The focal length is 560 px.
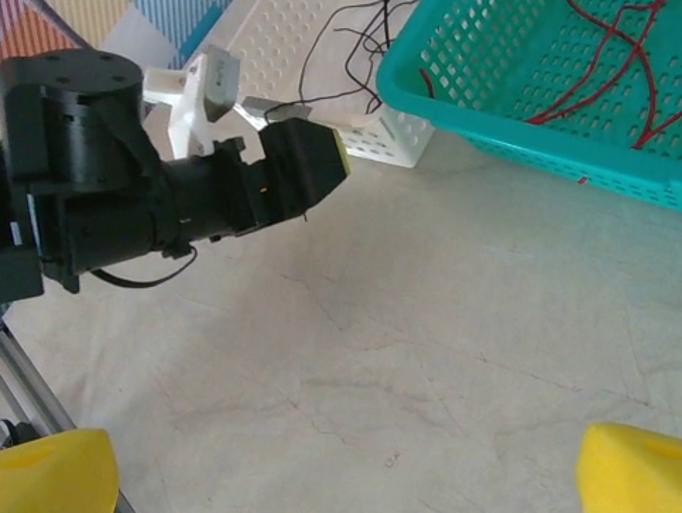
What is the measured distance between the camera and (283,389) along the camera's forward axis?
435 millimetres

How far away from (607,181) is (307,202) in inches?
7.55

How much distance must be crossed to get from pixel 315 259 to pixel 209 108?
0.16 meters

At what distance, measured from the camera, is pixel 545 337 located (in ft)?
1.18

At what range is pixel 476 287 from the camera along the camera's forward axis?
0.39 metres

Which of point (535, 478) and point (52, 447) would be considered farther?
point (535, 478)

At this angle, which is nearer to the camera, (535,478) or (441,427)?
(535,478)

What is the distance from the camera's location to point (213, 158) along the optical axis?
0.36 meters

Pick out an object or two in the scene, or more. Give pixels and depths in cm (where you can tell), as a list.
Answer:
- teal basket (568, 167)
- table (455, 359): 38.1 cm

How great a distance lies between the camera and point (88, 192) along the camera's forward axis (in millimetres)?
284

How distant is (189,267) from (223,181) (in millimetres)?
211

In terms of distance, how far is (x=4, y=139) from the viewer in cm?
26.1

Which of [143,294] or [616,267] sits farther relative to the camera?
[143,294]

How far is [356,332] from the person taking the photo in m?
0.42

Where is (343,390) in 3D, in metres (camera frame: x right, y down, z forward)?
(0.002, 0.098, 0.410)

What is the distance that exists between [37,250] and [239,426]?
0.727 feet

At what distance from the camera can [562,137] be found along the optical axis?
29.3 cm

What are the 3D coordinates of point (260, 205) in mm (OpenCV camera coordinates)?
(-51, -33, 353)
